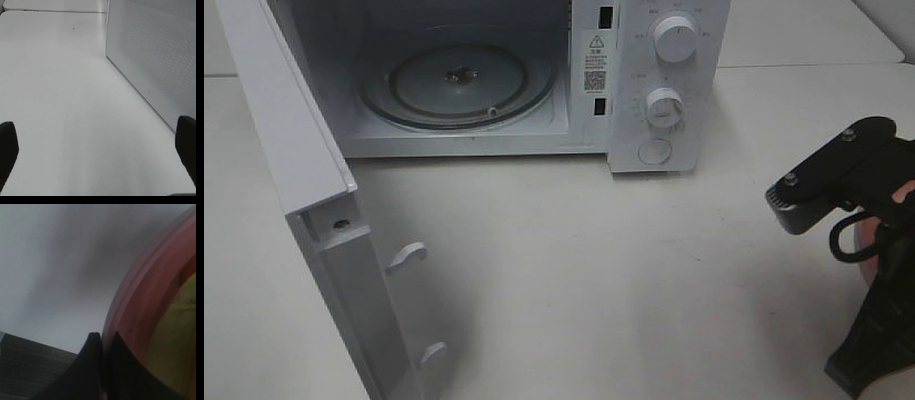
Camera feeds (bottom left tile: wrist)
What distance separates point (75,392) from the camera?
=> 2.5 in
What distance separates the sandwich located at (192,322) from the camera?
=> 5.0 in
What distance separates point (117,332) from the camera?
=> 4.4 in
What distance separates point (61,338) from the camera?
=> 9.5 in
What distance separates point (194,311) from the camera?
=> 4.9 in
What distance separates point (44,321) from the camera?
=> 9.0 in
